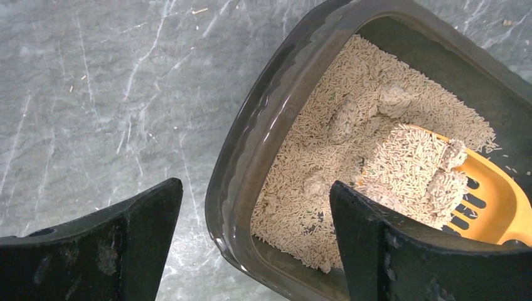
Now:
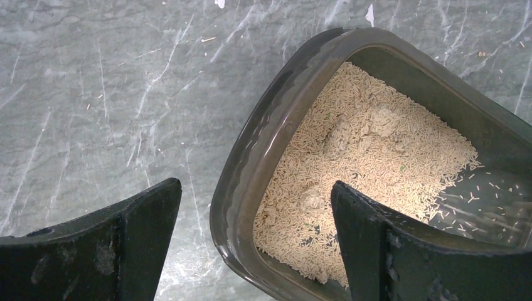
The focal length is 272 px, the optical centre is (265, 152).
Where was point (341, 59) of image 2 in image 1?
[349, 32]
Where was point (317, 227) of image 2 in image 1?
[320, 214]
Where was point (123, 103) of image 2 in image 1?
[109, 84]
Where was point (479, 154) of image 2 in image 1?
[497, 136]
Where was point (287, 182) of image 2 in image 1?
[289, 168]
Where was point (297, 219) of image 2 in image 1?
[299, 206]
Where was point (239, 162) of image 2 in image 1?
[234, 151]
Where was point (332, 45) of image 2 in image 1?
[339, 15]
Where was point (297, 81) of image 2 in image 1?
[298, 58]
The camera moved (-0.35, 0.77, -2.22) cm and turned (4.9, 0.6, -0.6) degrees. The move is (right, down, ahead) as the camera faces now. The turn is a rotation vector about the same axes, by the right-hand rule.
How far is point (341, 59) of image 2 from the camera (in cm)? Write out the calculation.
In image 1: (349, 32)
Lens distortion: small
Corrected for the turn = (349, 32) rotated by (-4.9, -0.6, 0.6) degrees = (344, 60)
Parallax in x = 344 − 341 = 3 px, too small to triangulate
Depth by eye ≈ 20.2 cm
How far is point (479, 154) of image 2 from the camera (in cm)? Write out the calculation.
In image 1: (497, 136)
Lens distortion: small
Corrected for the turn = (497, 136) rotated by (-4.9, -0.6, 0.6) degrees = (492, 162)
Parallax in x = 492 − 479 = 13 px
Pixels from centre = 492 − 265 = 227 px
Depth = (focal length × move right − pixels from centre × move ahead) / parallax = (272 × (-0.35) − 227 × (-2.22)) / 13 = (-95.2 − (-503.94)) / 13 = 408.74 / 13 = 31.4 cm
